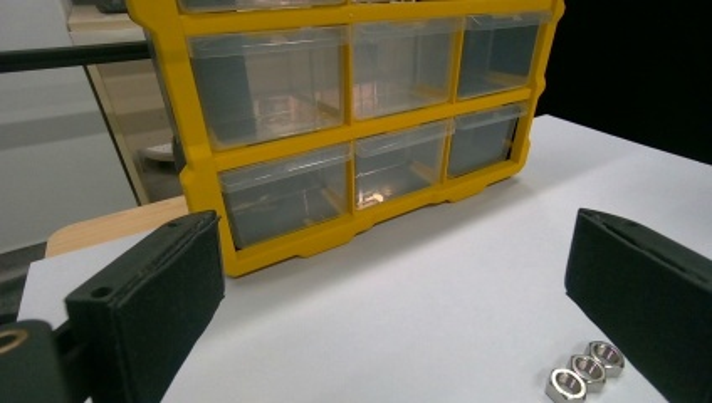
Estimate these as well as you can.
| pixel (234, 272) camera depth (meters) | 0.32 |
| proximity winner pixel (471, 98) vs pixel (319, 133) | pixel (319, 133) |
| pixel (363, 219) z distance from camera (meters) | 0.37 |
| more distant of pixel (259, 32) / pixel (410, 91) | pixel (410, 91) |
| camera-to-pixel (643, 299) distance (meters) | 0.07 |
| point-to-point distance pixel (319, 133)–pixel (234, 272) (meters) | 0.14 |
